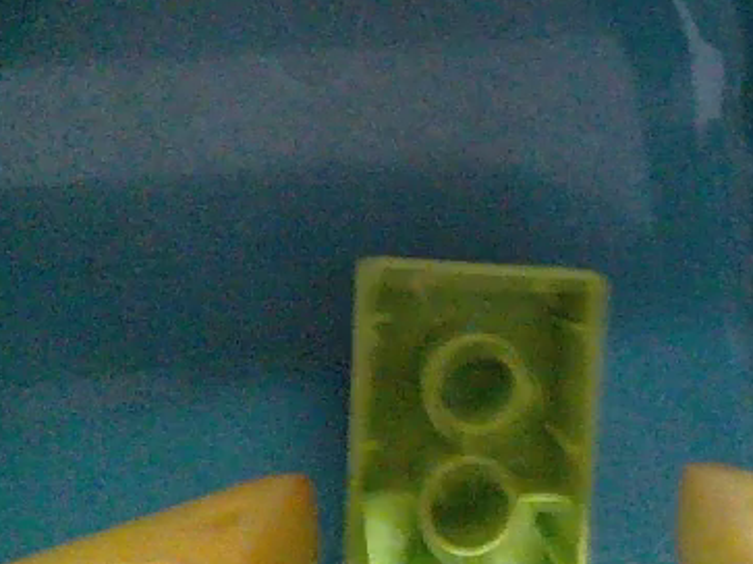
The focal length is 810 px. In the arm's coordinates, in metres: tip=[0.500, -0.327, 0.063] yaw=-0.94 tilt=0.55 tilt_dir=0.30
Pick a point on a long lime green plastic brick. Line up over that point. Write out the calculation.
Long lime green plastic brick: at (476, 401)
Going straight down, the gripper lands at: (485, 493)
Gap right in the image ≈ 0.000 m
Gap up in the image ≈ 0.011 m
Image right, in the arm's axes = (cos(yaw), sin(yaw)) = (cos(-0.94), sin(-0.94)) = (0.590, -0.808)
Image up, in the arm's axes = (-sin(yaw), cos(yaw)) = (0.808, 0.590)
Move = gap right × image right + gap up × image up = 0.000 × (0.590, -0.808) + 0.011 × (0.808, 0.590) = (0.009, 0.006) m
New position = tip + move = (0.500, -0.327) + (0.009, 0.006) = (0.509, -0.321) m
Distance to move = √(0.009² + 0.006²) = 0.011 m
Lined up already (within 0.02 m)? 0.011 < 0.02, so yes
